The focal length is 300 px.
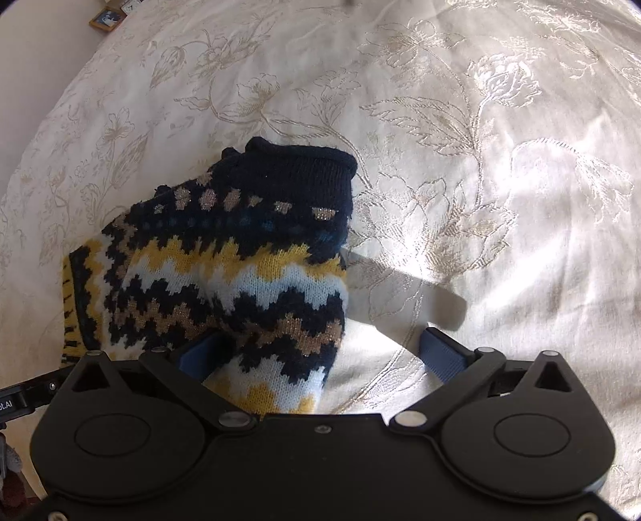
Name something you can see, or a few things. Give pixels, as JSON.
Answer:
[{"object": "dark blue collar", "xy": [305, 168]}]

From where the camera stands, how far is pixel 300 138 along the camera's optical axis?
16.3cm

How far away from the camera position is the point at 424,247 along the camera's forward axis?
0.444ft

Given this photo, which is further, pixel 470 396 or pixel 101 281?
pixel 101 281

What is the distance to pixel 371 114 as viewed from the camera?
15.1 centimetres

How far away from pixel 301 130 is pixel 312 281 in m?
0.09

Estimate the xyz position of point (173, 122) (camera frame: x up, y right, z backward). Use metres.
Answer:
(0.118, -0.125, -0.203)

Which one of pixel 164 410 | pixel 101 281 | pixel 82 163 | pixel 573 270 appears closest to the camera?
pixel 164 410

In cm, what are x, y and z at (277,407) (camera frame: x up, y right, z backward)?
(-6.4, -2.1, -12.2)

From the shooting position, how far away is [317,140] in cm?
16.0

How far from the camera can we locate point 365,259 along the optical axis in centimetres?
14.4

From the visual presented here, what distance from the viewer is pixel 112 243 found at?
0.566 feet

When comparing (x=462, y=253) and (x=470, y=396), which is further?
(x=462, y=253)

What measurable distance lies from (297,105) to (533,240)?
15.2cm

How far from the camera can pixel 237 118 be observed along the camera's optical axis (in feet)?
0.59

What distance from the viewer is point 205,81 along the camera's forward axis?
0.20 meters

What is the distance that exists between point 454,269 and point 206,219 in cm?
12.7

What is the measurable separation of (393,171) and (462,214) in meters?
0.04
